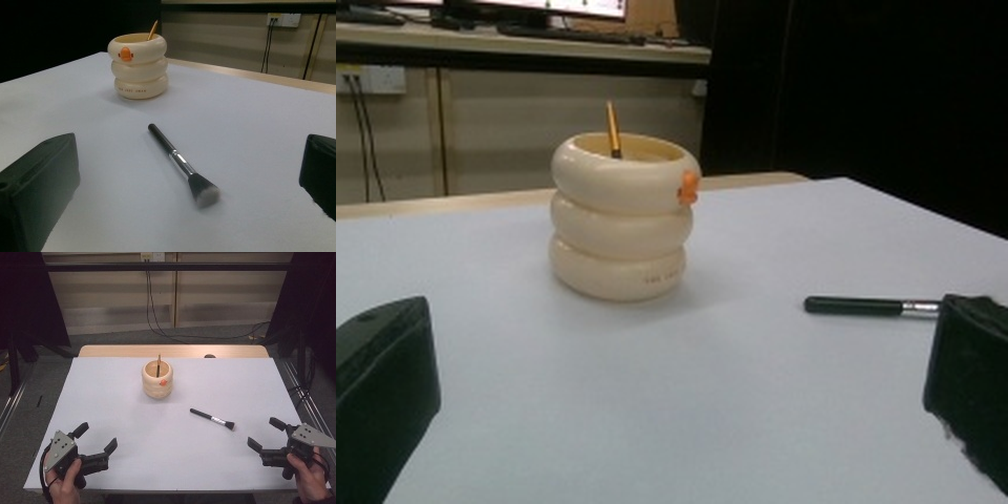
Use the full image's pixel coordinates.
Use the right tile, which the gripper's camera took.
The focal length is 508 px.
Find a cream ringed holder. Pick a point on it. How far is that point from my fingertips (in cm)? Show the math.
Where the fingertips would meet: pixel (673, 313), depth ≈ 11.4 cm
Cream ringed holder: pixel (621, 217), depth ≈ 32.4 cm
Ahead = object depth − fingertip depth = 32.4 − 11.4 = 21.0 cm
Right of the fingertips ≈ -1.5 cm
Down from the fingertips ≈ -4.7 cm
Total distance = √(ahead² + right² + down²) = √(21.0² + (-1.5)² + (-4.7)²) = 21.6 cm
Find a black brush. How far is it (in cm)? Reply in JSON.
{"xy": [871, 306], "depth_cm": 37.2}
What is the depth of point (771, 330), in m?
0.345
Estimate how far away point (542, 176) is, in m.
1.696
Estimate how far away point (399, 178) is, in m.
1.425
